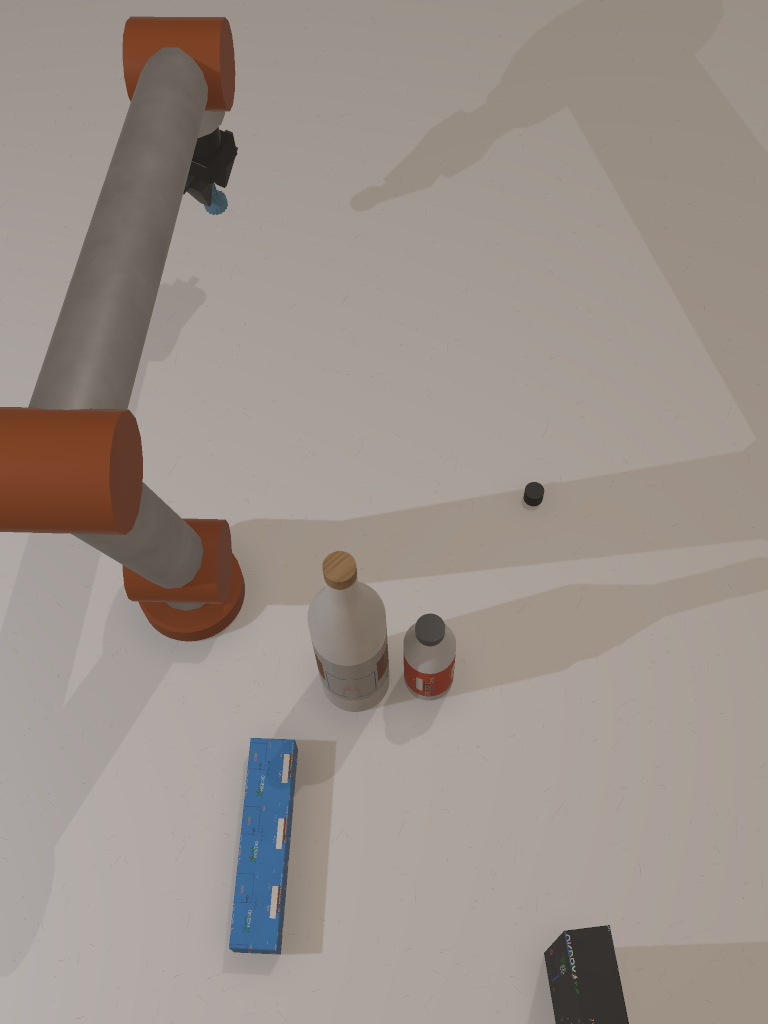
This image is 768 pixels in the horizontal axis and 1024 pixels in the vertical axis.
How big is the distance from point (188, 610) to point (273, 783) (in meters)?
0.221

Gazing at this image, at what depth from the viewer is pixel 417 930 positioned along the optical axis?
1126mm

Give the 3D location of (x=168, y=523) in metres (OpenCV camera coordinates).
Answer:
(-0.195, 0.010, 1.016)

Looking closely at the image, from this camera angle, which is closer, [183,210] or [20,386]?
[20,386]

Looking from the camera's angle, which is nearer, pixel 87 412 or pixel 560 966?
pixel 87 412

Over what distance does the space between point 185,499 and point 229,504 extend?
0.055 m

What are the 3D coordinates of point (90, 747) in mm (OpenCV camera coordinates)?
(-320, 257, 1221)

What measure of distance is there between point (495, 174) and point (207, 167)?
0.490m

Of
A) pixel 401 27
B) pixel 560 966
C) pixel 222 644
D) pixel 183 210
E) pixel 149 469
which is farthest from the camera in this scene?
pixel 401 27

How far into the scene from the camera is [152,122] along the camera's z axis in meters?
1.048

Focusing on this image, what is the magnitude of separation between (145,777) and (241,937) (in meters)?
0.208

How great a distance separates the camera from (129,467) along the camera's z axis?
2.710ft

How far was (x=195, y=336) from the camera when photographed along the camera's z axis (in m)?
1.471

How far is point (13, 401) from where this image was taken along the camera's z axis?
1431mm

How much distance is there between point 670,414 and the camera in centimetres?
139.7

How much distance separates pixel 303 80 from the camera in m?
1.684

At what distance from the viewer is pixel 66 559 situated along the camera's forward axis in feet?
4.351
